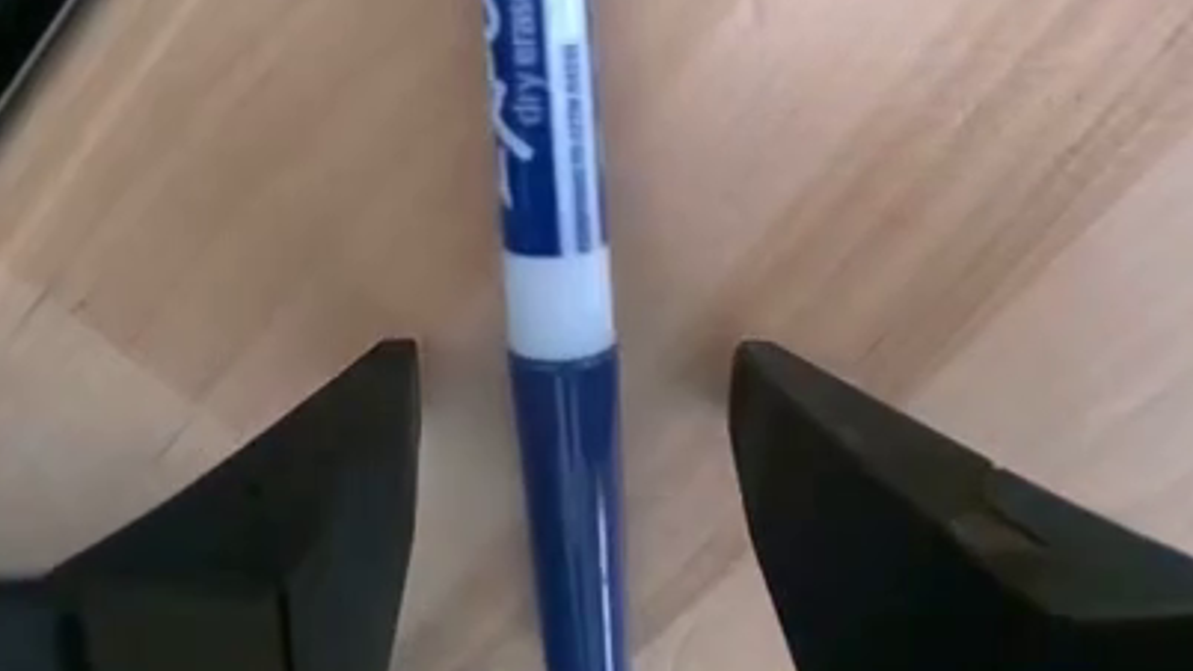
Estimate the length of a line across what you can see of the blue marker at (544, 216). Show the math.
Physical size: about 1.0 cm
Edges: (503, 219), (604, 212)
Apparent size = sqrt((604 - 503)^2 + (219 - 212)^2) = 101 px
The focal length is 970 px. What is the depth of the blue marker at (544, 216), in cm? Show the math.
Depth = focal length * physical size / apparent size = 970 * 1.0 / 101 = 9.6 cm
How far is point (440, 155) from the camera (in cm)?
10.4
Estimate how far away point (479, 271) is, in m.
0.107
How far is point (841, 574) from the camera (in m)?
0.080
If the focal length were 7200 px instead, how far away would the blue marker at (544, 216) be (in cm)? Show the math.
Depth = focal length * physical size / apparent size = 7200 * 1.0 / 101 = 71.3 cm
